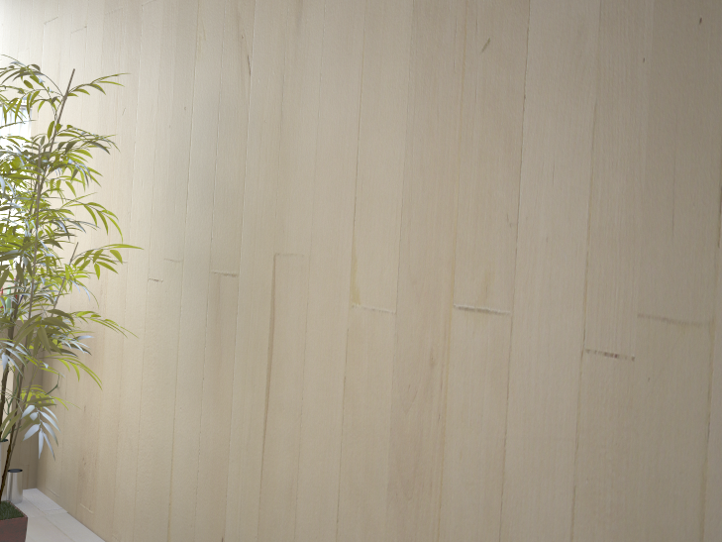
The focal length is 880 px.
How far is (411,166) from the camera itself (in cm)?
213

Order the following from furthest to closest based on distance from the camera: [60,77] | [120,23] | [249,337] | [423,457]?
[60,77] → [120,23] → [249,337] → [423,457]

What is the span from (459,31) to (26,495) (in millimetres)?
2986

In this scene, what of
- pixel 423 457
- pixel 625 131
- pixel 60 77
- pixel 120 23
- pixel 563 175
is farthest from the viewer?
pixel 60 77

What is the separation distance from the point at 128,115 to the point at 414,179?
1.68 meters

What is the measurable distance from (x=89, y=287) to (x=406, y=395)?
1952 mm

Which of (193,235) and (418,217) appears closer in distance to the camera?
(418,217)

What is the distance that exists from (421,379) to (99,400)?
1.87 meters

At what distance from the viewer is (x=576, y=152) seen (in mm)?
1758

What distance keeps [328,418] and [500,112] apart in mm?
949

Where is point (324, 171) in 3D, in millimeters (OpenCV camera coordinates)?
(-101, -272, 2396)

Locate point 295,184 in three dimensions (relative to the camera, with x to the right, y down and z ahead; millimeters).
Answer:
(-188, -247, 2501)

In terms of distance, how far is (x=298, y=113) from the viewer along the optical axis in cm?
250

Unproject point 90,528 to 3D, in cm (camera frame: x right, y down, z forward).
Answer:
(-109, 103, 354)

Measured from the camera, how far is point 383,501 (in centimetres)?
218

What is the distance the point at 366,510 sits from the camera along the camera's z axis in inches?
87.9

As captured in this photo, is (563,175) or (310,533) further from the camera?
(310,533)

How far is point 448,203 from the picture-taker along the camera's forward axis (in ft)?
6.66

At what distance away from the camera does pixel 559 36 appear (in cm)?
180

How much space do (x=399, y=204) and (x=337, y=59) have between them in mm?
486

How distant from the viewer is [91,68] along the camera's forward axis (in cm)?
367

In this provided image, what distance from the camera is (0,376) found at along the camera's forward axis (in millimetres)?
4056

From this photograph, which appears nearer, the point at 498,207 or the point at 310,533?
the point at 498,207
